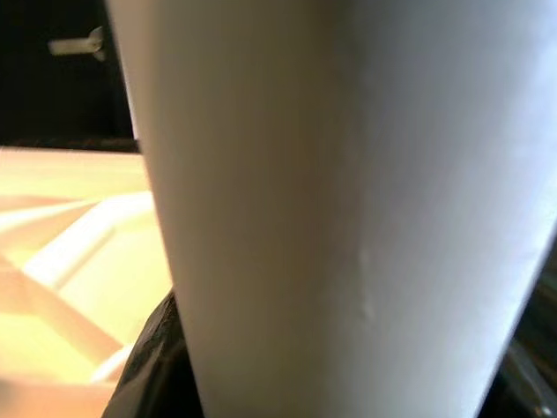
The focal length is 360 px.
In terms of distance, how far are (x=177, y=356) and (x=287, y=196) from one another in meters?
0.036

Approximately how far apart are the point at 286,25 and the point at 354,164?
18mm

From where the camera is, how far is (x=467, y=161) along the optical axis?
4.6 centimetres

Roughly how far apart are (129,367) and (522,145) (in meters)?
0.070

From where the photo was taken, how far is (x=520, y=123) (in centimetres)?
4.5

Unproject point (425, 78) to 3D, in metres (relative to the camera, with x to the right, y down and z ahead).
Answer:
(0.017, -0.015, 0.042)

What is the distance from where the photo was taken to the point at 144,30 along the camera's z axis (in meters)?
0.047

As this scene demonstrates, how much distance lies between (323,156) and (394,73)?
0.013 metres

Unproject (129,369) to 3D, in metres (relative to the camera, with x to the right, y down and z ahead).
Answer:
(-0.026, 0.028, 0.062)

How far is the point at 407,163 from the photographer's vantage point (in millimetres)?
45

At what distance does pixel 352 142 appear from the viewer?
45 mm

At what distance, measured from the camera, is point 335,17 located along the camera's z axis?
40 mm

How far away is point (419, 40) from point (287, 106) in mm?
17

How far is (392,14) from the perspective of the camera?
40mm

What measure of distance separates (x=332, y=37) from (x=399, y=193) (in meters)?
0.021

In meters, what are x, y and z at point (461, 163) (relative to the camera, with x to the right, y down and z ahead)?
(0.024, -0.006, 0.046)

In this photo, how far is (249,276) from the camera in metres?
0.054

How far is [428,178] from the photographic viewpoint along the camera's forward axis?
0.046m
